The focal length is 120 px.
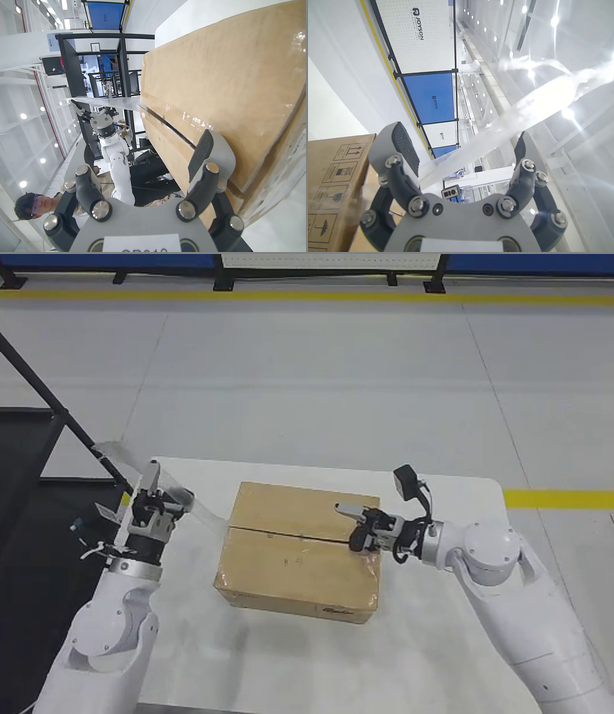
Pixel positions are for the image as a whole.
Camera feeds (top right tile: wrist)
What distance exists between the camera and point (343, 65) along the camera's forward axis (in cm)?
105.4

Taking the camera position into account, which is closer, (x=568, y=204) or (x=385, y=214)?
(x=385, y=214)

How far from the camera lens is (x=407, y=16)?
1586mm

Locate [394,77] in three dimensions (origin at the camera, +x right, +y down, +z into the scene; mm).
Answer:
(-1206, -876, 2120)

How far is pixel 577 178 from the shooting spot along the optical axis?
388.8 centimetres

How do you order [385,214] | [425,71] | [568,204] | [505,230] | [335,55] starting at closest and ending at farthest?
1. [505,230]
2. [385,214]
3. [335,55]
4. [425,71]
5. [568,204]

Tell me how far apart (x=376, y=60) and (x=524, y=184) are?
2175 mm

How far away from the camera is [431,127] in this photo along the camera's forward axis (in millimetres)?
3542

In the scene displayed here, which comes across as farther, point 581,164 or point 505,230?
point 581,164

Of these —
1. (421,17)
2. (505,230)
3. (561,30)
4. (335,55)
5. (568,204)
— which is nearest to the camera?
(505,230)

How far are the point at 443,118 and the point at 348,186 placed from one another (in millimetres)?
3187

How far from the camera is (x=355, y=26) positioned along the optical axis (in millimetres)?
1212

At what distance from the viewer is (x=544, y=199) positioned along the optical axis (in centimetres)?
7.1

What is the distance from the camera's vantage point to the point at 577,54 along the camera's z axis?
3160mm

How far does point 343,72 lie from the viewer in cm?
104.5

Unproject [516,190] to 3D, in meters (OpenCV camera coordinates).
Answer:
(0.032, 0.038, 0.068)

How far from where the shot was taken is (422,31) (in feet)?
5.744

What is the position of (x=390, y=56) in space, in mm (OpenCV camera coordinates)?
(-1185, -1174, 1953)

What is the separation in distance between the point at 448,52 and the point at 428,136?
2.538 metres

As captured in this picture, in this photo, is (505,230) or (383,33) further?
(383,33)

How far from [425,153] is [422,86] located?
2183mm

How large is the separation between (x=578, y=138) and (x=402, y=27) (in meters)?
5.627

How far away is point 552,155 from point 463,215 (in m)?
6.480
